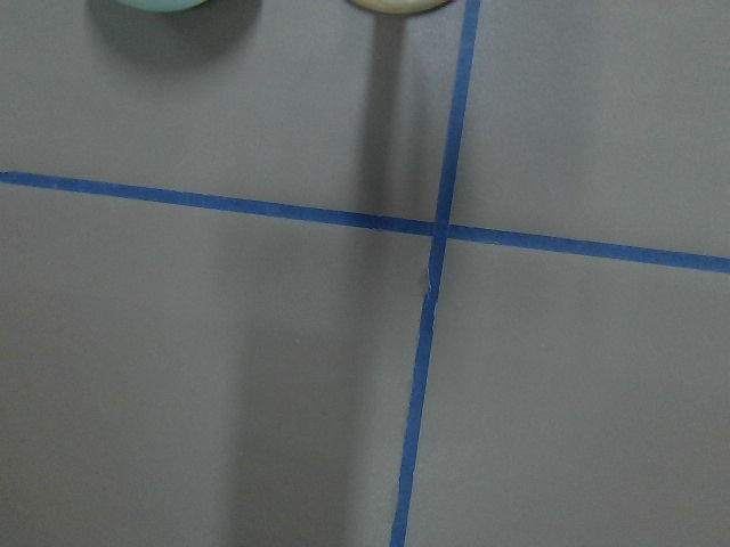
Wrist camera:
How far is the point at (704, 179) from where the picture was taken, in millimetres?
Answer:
358
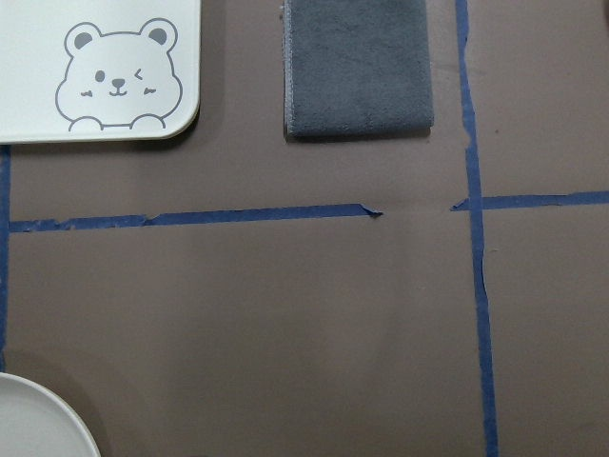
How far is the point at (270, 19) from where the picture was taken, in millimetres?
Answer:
378
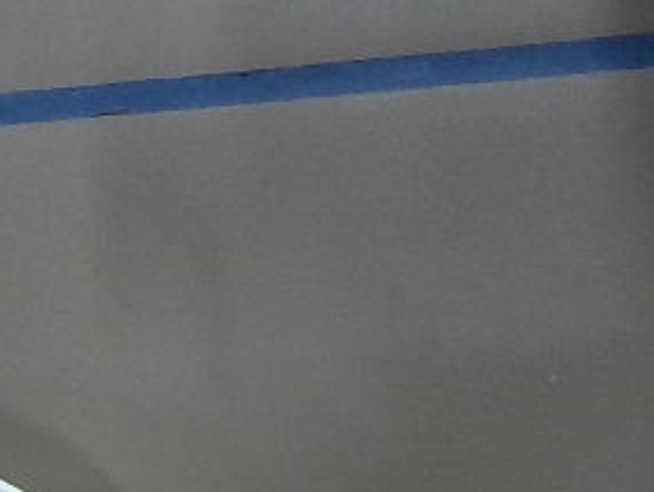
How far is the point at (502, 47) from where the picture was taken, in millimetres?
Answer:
316
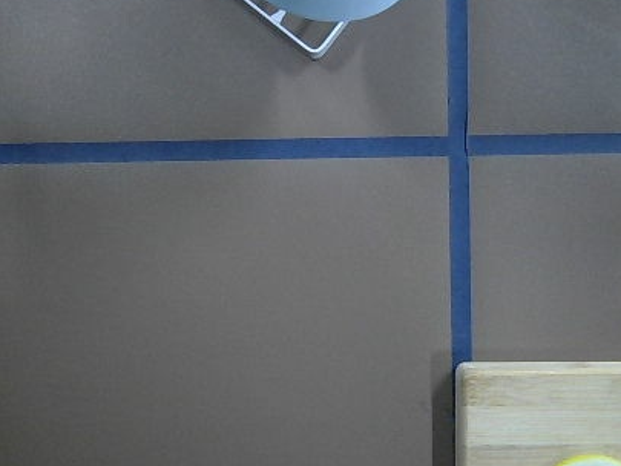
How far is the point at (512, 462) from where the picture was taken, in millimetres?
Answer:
336
